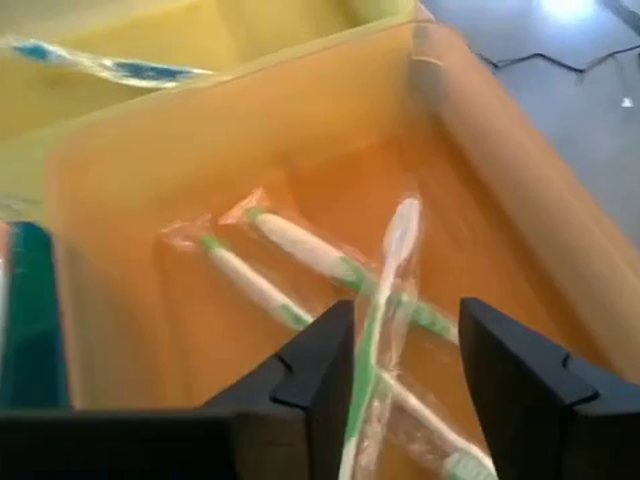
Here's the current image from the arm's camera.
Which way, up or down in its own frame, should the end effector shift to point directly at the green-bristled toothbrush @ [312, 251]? Down.
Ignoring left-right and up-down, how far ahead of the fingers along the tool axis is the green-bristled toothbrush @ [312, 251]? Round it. 4 inches.
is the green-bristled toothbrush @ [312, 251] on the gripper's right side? No.
